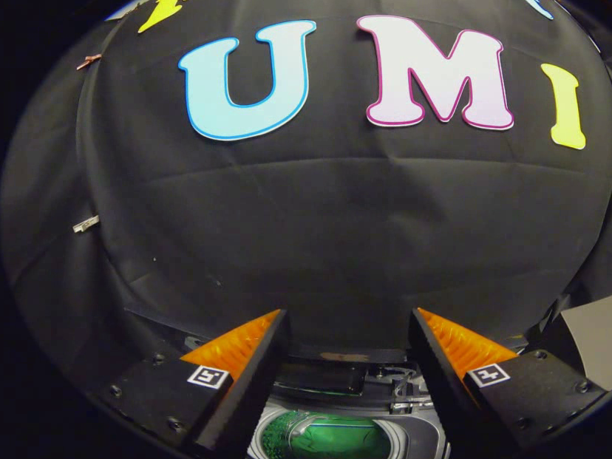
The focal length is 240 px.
lens-to-surface at (271, 188) distance: 20.4 inches
depth reading for the surface at (480, 161): 16.1 inches
depth of the surface at (264, 103): 17.0 inches
the surface at (208, 105) z distance from camera: 17.5 inches
